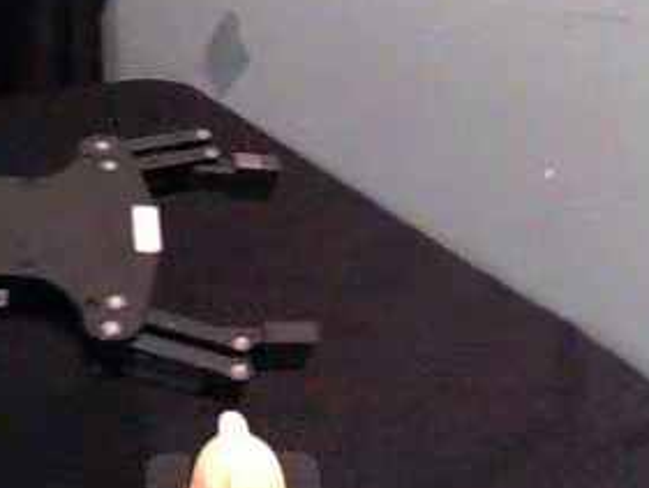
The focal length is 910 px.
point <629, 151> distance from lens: 48.5 centimeters
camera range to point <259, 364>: 30.0 centimeters
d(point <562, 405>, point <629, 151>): 13.3 centimeters
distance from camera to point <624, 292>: 50.8 centimeters
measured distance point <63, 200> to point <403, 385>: 22.3 centimeters
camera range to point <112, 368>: 28.6 centimeters
